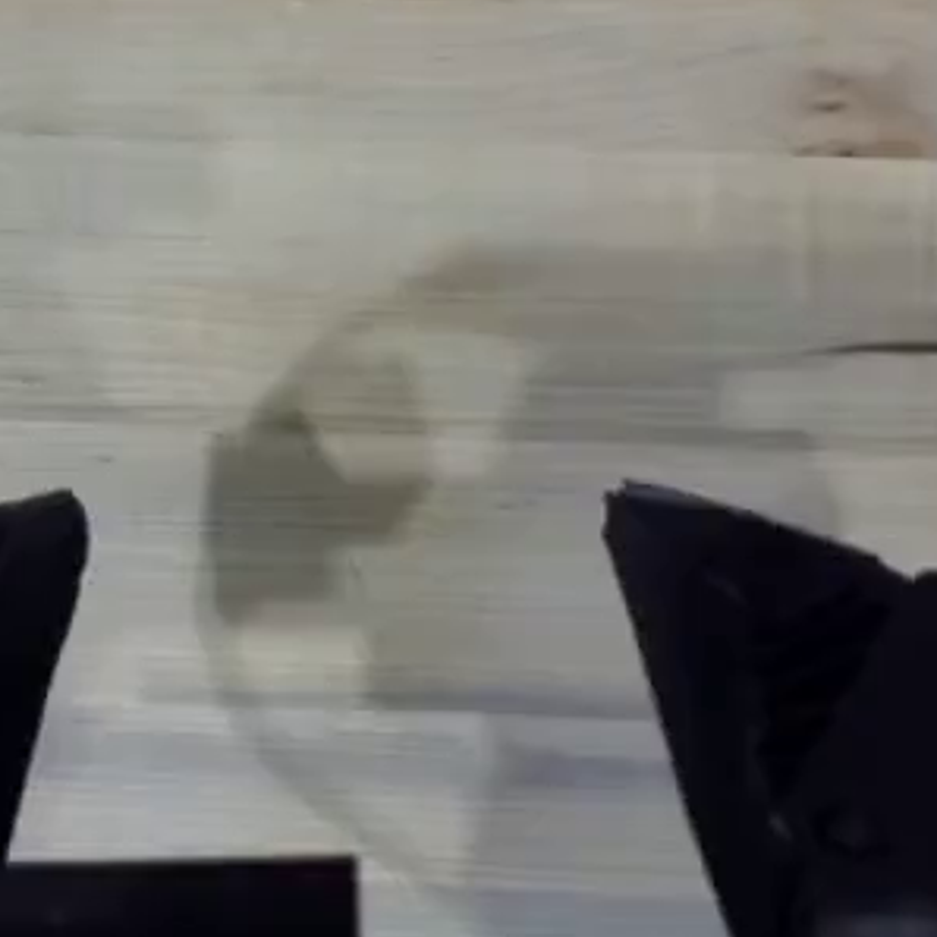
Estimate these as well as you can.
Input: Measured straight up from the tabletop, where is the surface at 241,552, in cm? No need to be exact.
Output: 0cm
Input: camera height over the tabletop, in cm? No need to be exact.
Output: 36cm
